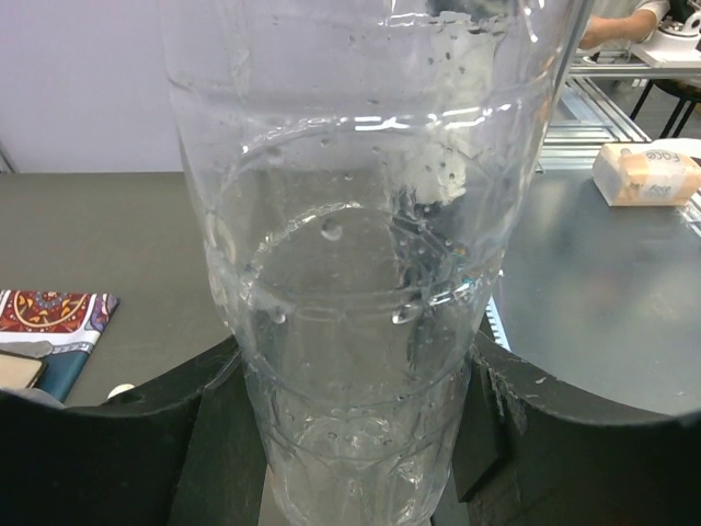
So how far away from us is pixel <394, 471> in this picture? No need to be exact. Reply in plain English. Pixel <394, 471> appears at a camera distance of 12 cm.
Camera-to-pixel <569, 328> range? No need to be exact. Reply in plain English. The distance from the camera to pixel <569, 328> is 57 cm.
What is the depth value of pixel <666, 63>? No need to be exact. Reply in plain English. From the look of it, pixel <666, 63> is 113 cm from the camera.
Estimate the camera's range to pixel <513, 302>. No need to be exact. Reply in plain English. The distance between the lens and pixel <513, 302> is 59 cm.
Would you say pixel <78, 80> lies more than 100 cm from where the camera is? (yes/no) no
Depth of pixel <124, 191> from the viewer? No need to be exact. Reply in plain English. In this image, the depth of pixel <124, 191> is roughly 75 cm.
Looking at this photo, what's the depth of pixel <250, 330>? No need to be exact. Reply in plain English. The depth of pixel <250, 330> is 10 cm.
